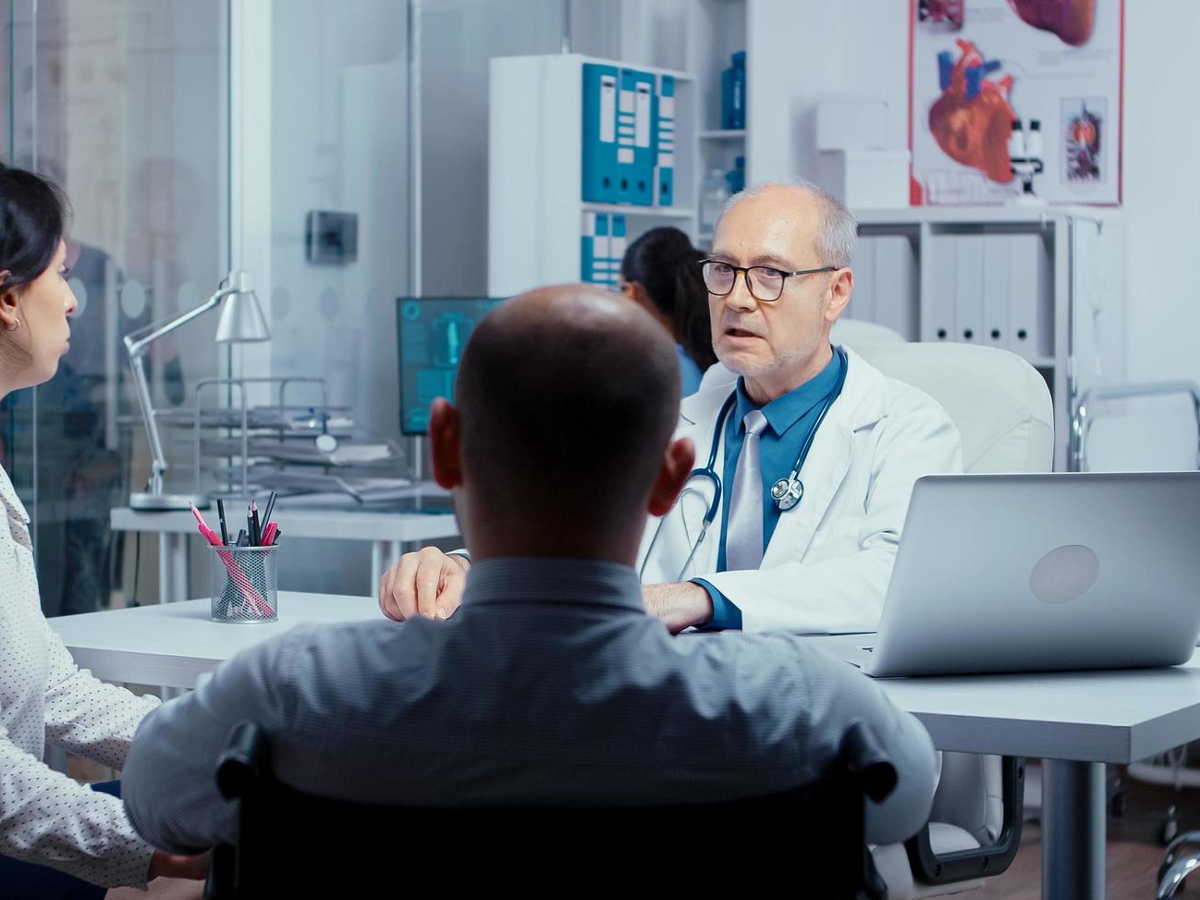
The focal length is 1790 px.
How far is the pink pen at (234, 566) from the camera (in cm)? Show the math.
Edge pixels: (198, 509), (219, 621)
Real size across the line of sight: about 13.6 cm
Size in pixels = sqrt((219 - 198)^2 + (621 - 509)^2) = 114 px
Distance from the camera = focal length * real size / size in pixels = 1790 * 13.6 / 114 = 213.5 cm
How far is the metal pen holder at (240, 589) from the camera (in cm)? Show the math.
Edge pixels: (245, 546), (245, 623)
Real size across the line of sight: about 9.2 cm
Size in pixels = 623 - 546 = 77 px
Distance from the camera = focal length * real size / size in pixels = 1790 * 9.2 / 77 = 213.9 cm
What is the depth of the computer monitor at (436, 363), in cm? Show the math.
Edge pixels: (424, 296), (424, 435)
Real size across the line of sight: about 35.0 cm
Size in pixels = 435 - 296 = 139 px
Distance from the camera = focal length * real size / size in pixels = 1790 * 35.0 / 139 = 450.7 cm
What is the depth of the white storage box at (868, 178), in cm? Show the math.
Edge pixels: (817, 180), (909, 177)
Real size across the line of sight: about 28.8 cm
Size in pixels = sqrt((909 - 817)^2 + (180 - 177)^2) = 92 px
Distance from the camera = focal length * real size / size in pixels = 1790 * 28.8 / 92 = 560.3 cm
